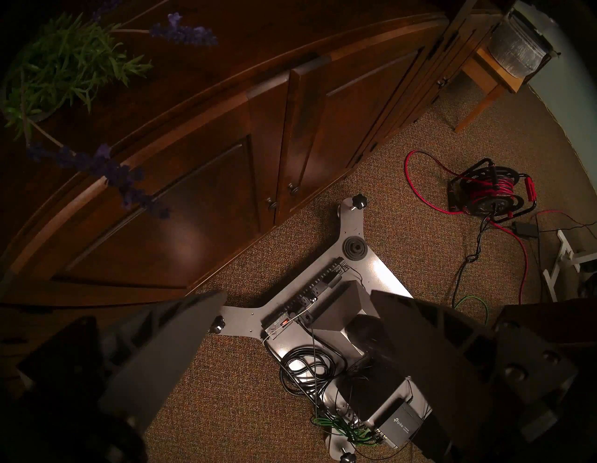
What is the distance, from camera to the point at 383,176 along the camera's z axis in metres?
1.098

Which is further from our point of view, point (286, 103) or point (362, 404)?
point (362, 404)

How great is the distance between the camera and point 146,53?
200 mm

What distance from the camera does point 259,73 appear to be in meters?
0.218

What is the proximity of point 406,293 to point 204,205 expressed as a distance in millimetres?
848

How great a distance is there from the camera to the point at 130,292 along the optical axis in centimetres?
39.3

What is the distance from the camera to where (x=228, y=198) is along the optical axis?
38.1 centimetres

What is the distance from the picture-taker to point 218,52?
0.688ft

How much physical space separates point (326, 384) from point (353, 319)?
25.6 centimetres

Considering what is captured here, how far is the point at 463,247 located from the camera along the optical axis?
3.496 ft

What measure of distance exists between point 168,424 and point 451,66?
1675 millimetres

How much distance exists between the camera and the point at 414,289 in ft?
3.215

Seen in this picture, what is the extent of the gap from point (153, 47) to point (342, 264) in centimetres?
80.3

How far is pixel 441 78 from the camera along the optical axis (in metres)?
0.685

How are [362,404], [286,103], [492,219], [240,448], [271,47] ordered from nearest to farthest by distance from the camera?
[271,47]
[286,103]
[362,404]
[240,448]
[492,219]

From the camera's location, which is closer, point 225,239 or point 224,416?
point 225,239

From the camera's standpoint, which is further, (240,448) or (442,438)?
(240,448)

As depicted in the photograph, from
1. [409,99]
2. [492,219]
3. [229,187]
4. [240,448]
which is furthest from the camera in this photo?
[492,219]

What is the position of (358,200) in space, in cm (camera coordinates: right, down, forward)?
(23.0, -12.3, 85.4)

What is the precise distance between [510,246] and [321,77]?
148.1cm

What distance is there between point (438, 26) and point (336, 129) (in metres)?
0.283

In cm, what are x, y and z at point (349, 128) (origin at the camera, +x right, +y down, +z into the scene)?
(12.1, -24.2, 51.3)

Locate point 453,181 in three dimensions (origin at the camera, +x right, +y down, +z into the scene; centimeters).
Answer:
(80.7, -26.6, 109.5)
